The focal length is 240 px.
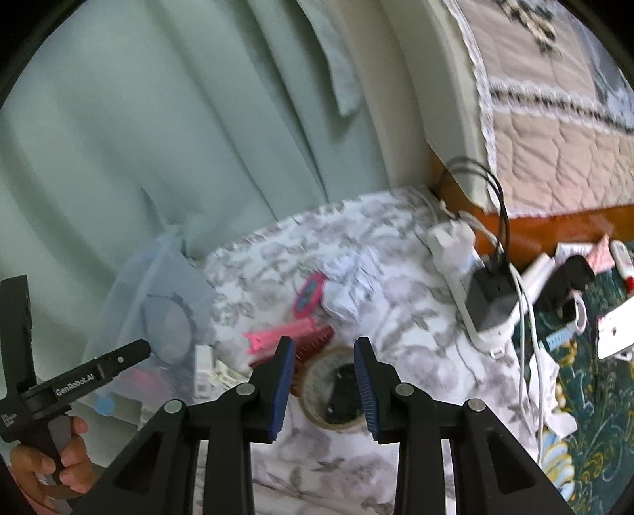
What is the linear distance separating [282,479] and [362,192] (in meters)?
0.487

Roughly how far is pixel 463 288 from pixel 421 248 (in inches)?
4.20

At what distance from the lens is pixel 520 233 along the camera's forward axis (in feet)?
0.807

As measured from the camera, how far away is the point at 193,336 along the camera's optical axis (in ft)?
1.235

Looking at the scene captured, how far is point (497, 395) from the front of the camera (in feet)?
0.588

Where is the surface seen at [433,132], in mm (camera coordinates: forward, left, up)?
(274, -161, 209)

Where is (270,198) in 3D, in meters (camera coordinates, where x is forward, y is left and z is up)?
(0.447, 0.096, 0.157)

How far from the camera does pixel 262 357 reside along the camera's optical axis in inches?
12.89

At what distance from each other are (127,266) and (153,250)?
0.318ft

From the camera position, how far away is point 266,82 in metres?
0.266

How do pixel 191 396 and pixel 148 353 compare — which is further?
pixel 191 396

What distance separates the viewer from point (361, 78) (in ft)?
0.885

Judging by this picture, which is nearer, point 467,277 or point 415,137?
point 467,277

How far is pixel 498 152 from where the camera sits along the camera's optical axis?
6.96 inches

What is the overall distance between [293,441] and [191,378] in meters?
0.219

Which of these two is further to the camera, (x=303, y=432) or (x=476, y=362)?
(x=303, y=432)

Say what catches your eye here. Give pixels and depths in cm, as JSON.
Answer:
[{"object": "floral bedcover", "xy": [396, 316], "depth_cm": 28.8}, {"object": "tape roll", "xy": [337, 390], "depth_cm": 23.8}]

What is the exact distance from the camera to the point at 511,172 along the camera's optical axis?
0.184 metres
